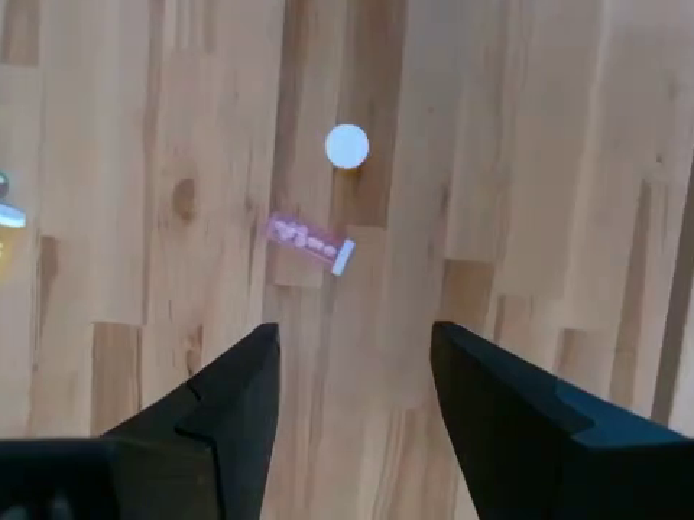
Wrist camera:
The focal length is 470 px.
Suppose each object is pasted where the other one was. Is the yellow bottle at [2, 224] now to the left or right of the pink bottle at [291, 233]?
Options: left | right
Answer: right
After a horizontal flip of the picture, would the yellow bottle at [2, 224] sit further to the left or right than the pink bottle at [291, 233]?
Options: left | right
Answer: right
